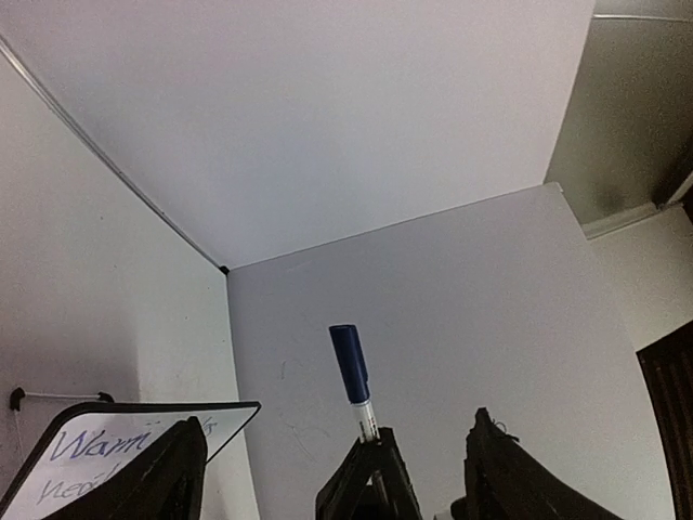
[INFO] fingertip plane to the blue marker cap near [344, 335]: 70 millimeters.
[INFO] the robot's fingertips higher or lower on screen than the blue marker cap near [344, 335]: Lower.
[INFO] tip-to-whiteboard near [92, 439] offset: Left 163 millimeters, then down 104 millimeters, then forward 52 millimeters.
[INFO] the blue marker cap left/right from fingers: Right 3 millimeters.
